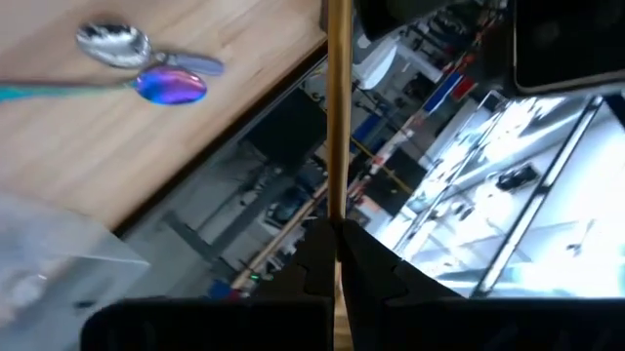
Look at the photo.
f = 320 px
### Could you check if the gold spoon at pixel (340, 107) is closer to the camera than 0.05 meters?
No

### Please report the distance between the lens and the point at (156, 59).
Around 0.28 meters

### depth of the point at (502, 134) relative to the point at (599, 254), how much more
Around 1.11 meters

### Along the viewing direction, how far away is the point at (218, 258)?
Around 2.66 meters

